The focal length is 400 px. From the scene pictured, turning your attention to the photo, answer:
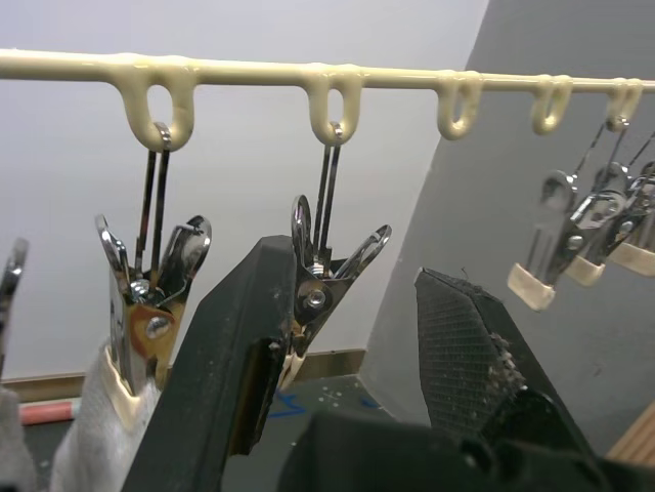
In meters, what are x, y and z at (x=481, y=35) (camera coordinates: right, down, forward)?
(0.301, -0.408, 0.783)

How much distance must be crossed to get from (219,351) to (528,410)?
0.049 meters

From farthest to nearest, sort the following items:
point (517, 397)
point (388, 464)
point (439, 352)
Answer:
point (439, 352), point (517, 397), point (388, 464)

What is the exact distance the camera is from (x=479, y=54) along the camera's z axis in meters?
0.790

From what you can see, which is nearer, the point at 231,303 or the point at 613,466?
the point at 613,466

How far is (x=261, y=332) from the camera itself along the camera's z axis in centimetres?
6.6

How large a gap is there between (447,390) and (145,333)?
0.105 meters

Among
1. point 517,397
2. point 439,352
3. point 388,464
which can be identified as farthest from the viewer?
point 439,352

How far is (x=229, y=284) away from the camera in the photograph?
0.264ft

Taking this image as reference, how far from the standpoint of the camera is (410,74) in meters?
0.117

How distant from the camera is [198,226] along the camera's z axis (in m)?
0.157

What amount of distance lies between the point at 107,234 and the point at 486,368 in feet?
0.535

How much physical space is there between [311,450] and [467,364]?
0.042m

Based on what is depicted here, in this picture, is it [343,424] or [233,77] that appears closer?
[343,424]

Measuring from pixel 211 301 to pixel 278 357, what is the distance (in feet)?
0.063

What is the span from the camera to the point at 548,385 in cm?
6.4

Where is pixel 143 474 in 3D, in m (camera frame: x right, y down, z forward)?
(-0.023, 0.028, 0.050)

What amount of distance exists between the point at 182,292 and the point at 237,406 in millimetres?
99

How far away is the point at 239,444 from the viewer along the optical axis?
65mm

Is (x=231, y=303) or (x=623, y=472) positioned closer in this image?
(x=623, y=472)

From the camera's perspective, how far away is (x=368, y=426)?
0.158 feet

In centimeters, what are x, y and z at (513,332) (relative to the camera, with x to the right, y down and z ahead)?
(3.4, 1.6, 7.4)

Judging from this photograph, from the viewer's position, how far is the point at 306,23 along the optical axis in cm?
65.5
